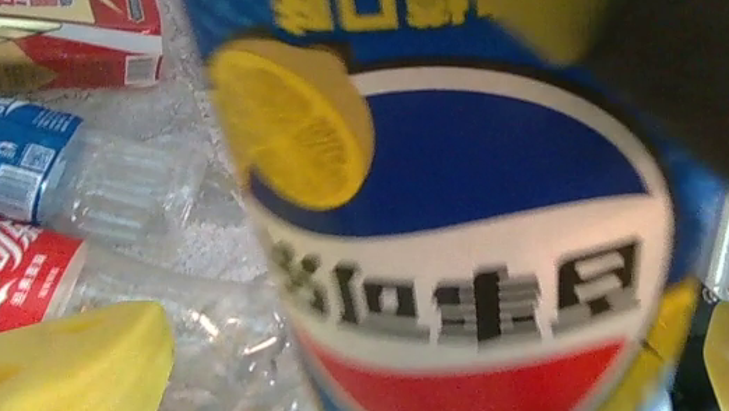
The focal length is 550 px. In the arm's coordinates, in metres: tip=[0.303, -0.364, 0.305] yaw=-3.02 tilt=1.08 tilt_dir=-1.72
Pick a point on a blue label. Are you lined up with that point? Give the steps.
Blue label: at (21, 136)
Going straight down, the gripper lands at: (437, 333)
Offset right in the image ≈ -0.129 m
Offset up in the image ≈ 0.125 m
Image right, in the arm's axes = (cos(yaw), sin(yaw)) = (cos(-3.02), sin(-3.02)) = (-0.993, -0.121)
Image up, in the arm's axes = (-sin(yaw), cos(yaw)) = (0.121, -0.993)
Move = offset right × image right + offset up × image up = -0.129 × (-0.993, -0.121) + 0.125 × (0.121, -0.993) = (0.143, -0.109) m
New position = tip + move = (0.303, -0.364) + (0.143, -0.109) = (0.446, -0.473) m
Distance to move = √(0.143² + (-0.109)²) = 0.180 m
Lined up (within 0.02 m)? 0.180 ≥ 0.02, so no
